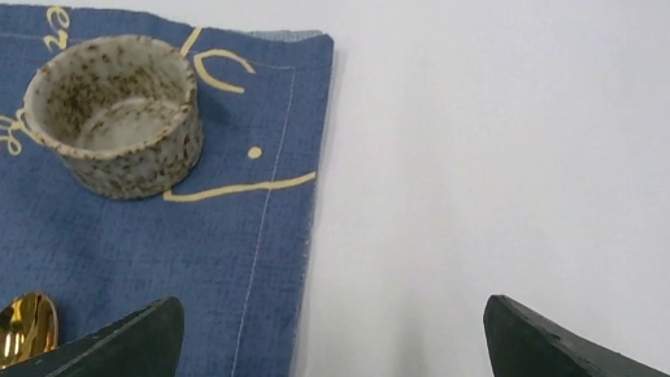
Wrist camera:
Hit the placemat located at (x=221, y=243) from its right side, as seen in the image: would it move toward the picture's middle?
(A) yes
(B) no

B

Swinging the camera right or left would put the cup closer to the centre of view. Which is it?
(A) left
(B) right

A

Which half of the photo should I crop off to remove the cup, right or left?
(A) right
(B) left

B

